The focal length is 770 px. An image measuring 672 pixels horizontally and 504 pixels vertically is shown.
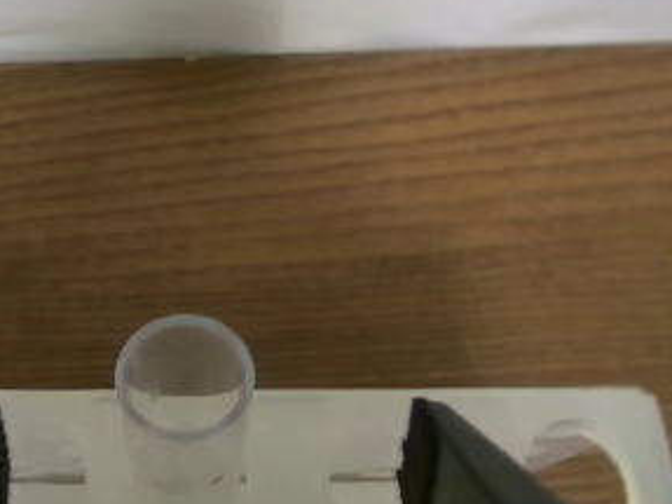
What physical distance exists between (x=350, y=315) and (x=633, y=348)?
0.083 m

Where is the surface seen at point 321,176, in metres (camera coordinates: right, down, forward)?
(-0.006, -0.025, 0.254)

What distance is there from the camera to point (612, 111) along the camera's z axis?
27.9 centimetres

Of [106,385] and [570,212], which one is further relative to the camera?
[570,212]

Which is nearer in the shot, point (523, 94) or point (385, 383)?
point (385, 383)

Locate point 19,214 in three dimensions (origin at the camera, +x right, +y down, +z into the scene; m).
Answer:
(-0.103, -0.012, 0.235)

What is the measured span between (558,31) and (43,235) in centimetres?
19.1

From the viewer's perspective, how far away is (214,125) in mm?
257

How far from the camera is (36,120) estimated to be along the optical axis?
9.85 inches

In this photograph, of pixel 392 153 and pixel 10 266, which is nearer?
pixel 10 266

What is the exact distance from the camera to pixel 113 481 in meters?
0.120

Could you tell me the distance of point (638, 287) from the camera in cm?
25.2

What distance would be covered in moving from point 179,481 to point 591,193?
18.7cm

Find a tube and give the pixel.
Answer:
(186, 387)

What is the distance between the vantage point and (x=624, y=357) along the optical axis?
0.242 m

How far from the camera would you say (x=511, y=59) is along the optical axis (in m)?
0.284

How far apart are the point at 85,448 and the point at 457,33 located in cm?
20.6

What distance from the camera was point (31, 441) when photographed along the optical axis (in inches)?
4.70
